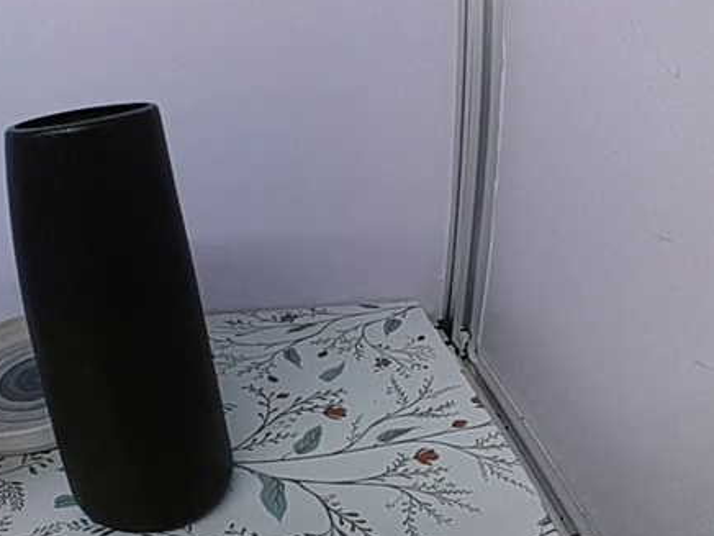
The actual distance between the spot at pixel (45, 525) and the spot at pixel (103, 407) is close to 104 millimetres.
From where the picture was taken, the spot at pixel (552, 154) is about 383 millimetres away.
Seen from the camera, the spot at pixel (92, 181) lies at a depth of 200 millimetres.
